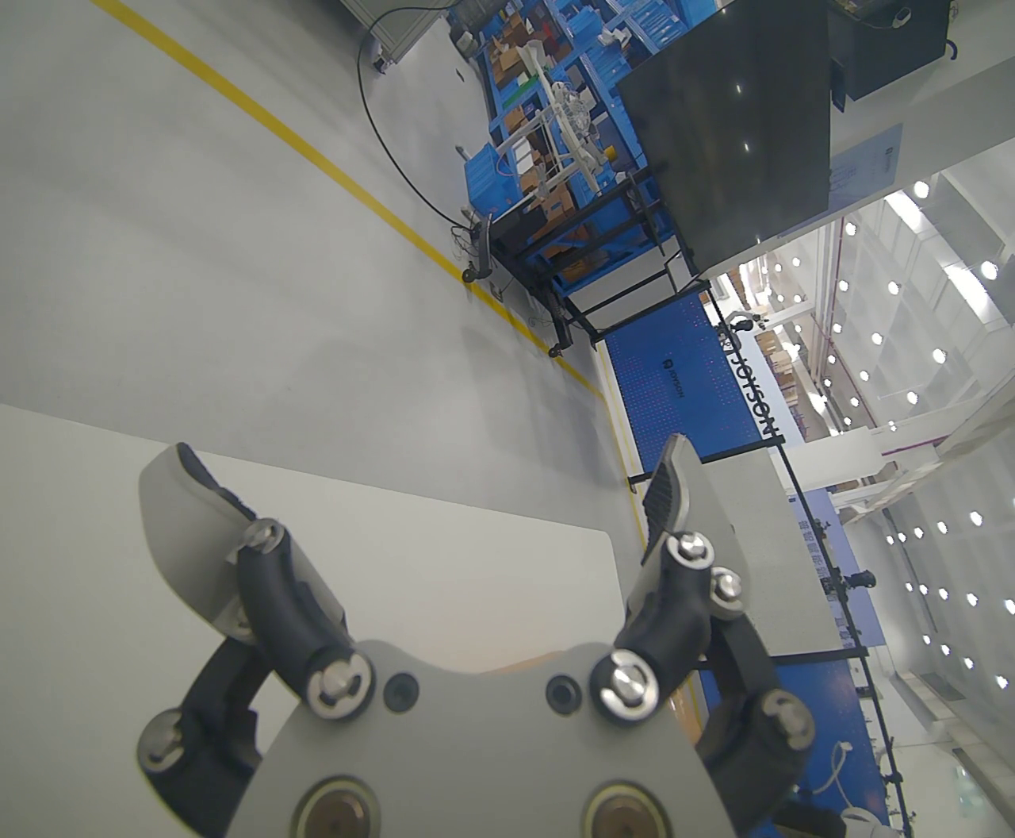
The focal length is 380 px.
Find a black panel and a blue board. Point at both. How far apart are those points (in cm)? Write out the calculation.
Black panel: pixel (730, 118), depth: about 163.1 cm
Blue board: pixel (683, 382), depth: about 318.7 cm
Gap across the image: about 118.2 cm
Depth gap = 318.7 - 163.1 = 155.6 cm
Total distance = sqrt(gap across the image^2 + depth gap^2) = sqrt(118.2^2 + 155.6^2) = 195.4 cm
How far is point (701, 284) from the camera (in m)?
3.328
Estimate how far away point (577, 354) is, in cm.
335.7
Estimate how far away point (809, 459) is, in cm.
429.6
